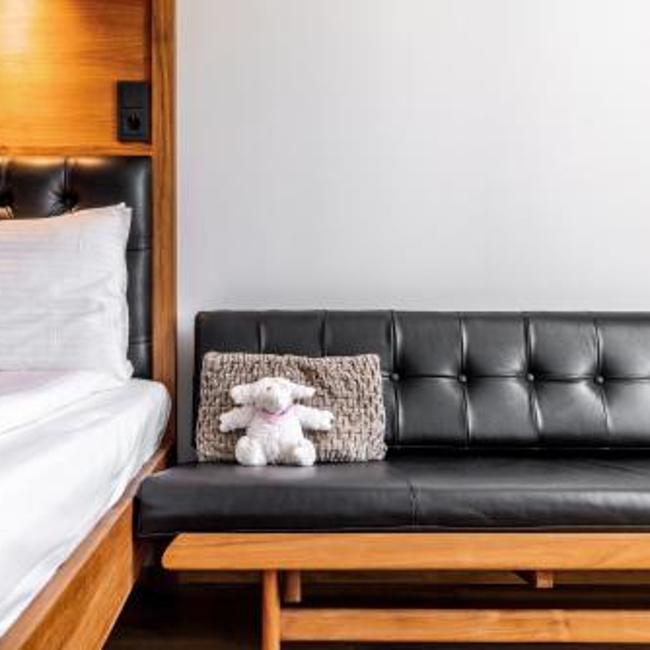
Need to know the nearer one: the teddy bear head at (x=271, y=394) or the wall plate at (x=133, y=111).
The teddy bear head
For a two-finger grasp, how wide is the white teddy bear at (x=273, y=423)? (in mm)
225mm
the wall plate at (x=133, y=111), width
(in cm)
8.4cm
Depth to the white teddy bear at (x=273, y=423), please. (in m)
2.001m
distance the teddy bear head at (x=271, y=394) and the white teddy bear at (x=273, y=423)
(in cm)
7.1cm
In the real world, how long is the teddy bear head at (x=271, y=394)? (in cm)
17.2cm
